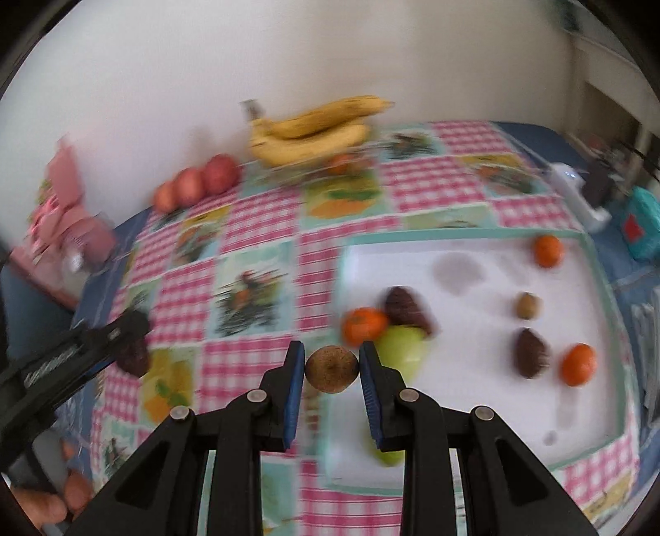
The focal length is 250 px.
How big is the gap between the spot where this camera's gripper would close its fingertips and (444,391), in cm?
11.7

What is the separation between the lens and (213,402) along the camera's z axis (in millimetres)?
227

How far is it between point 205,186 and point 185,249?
130 mm

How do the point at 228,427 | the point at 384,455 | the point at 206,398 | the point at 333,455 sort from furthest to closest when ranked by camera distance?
the point at 206,398
the point at 333,455
the point at 384,455
the point at 228,427

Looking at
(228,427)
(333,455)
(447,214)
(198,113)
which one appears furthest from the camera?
(198,113)

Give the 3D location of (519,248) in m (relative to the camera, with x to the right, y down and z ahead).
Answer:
(0.206, -0.038, 0.217)

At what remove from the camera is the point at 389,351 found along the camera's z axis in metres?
0.176

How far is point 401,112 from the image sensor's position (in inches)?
14.78

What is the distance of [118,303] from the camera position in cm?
36.3

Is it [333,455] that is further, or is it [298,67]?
[298,67]

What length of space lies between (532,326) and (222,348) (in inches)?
12.61

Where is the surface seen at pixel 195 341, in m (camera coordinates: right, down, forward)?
(-0.162, 0.071, 0.272)

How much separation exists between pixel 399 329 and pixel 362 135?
271 mm

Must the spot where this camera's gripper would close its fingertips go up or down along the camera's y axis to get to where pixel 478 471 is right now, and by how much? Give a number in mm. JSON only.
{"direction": "down", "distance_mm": 17}

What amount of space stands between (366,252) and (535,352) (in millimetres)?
190

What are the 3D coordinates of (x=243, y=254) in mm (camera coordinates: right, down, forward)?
(-111, -37, 315)

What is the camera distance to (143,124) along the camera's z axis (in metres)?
0.351

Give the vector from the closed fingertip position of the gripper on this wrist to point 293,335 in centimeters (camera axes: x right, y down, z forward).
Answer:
(-3.7, 1.4, 11.6)

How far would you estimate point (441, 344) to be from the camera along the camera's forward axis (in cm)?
19.9

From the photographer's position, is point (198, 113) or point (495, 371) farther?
point (198, 113)

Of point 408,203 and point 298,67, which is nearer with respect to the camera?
point 408,203

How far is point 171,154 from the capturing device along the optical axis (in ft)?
1.392

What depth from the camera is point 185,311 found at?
30.1cm

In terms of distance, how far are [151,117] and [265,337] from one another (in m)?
0.514

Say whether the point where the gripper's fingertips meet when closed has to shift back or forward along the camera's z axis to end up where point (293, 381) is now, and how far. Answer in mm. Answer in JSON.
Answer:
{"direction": "back", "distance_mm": 40}

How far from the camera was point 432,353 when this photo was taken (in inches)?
7.74

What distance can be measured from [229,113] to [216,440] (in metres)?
0.507
